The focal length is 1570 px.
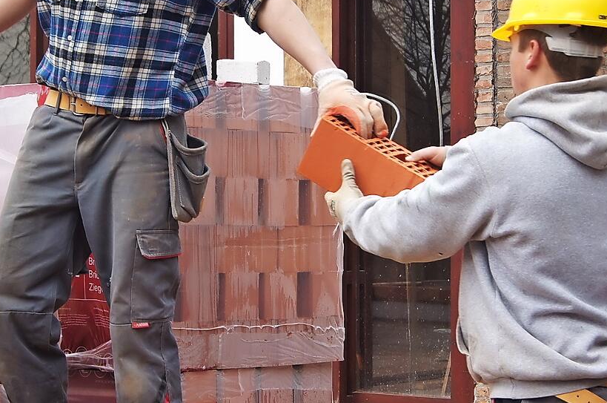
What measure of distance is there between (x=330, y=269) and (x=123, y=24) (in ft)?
5.54

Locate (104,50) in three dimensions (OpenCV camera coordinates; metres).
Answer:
(-0.59, -0.45, 4.62)

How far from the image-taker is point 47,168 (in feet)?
15.3

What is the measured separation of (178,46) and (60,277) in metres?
0.79

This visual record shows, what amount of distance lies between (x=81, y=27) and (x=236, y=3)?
0.47 meters

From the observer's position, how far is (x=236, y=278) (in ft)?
18.3

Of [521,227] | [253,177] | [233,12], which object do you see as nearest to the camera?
[521,227]

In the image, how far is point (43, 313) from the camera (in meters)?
4.71

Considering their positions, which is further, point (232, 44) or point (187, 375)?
point (232, 44)

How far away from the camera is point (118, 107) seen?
4.59 meters

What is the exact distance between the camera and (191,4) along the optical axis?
4.74 metres

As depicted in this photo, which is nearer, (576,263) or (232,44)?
(576,263)

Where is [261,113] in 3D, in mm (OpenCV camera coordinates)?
(-155, -323, 5742)

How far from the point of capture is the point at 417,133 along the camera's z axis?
953cm

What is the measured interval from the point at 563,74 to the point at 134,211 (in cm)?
144

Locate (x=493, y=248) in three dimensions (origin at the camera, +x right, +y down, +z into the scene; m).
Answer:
(0.43, 0.11, 3.56)

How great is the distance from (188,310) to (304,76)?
4251mm

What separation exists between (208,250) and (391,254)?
1977 millimetres

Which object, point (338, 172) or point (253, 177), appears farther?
point (253, 177)

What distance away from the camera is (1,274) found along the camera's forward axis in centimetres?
467

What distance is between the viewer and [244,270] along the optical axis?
5.61 meters

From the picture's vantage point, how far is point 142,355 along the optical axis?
4.59 meters

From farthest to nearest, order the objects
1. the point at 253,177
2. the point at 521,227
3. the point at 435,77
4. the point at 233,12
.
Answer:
1. the point at 435,77
2. the point at 253,177
3. the point at 233,12
4. the point at 521,227
